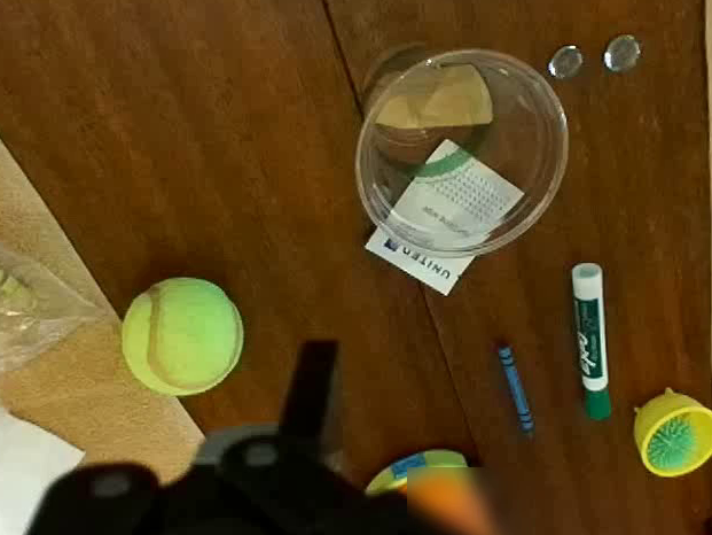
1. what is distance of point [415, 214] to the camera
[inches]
19.2 inches
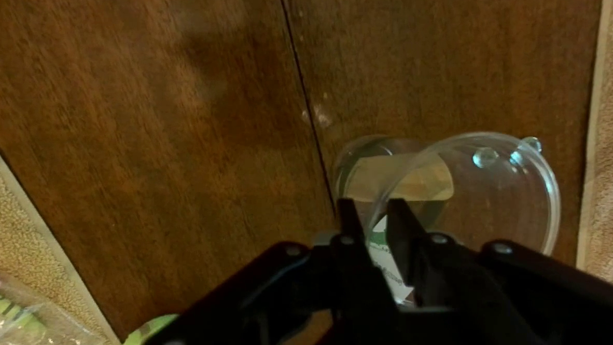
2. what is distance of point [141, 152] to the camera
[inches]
9.1 inches
